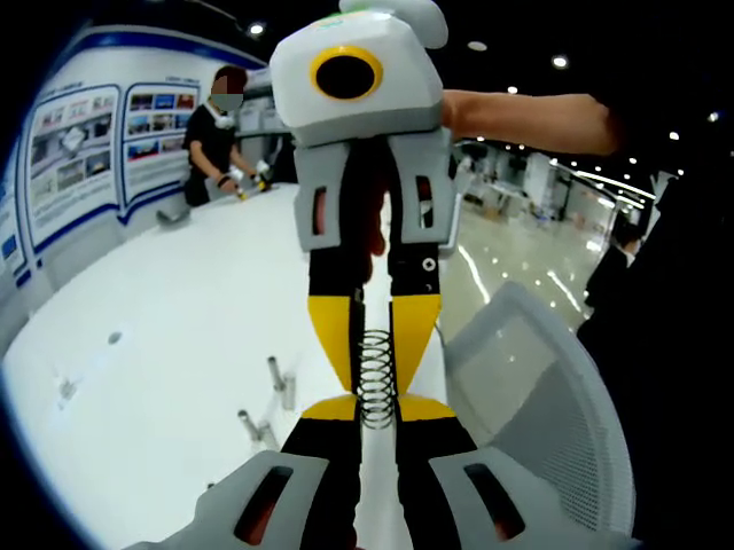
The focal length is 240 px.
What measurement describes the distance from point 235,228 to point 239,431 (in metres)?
0.75

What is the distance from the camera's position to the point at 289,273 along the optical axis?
544mm

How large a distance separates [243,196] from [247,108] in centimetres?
174.0

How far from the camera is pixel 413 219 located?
0.337ft

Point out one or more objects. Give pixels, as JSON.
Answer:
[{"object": "spring", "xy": [376, 378]}]

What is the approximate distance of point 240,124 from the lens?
2.00 meters

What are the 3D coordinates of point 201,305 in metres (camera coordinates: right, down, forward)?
(-0.336, 0.050, 0.398)

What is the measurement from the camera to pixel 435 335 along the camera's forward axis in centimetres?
40.9

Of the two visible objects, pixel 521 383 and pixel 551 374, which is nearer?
pixel 551 374

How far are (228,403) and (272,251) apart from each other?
46.4 cm

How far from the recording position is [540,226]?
4567 mm

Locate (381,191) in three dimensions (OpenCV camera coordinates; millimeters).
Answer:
(6, -52, 135)

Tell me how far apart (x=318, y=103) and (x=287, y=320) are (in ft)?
1.23

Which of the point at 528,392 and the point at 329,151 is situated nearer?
the point at 329,151

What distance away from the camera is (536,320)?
255mm

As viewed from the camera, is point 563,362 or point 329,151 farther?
point 563,362

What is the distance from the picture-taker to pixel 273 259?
23.38 inches

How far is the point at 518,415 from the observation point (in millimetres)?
228
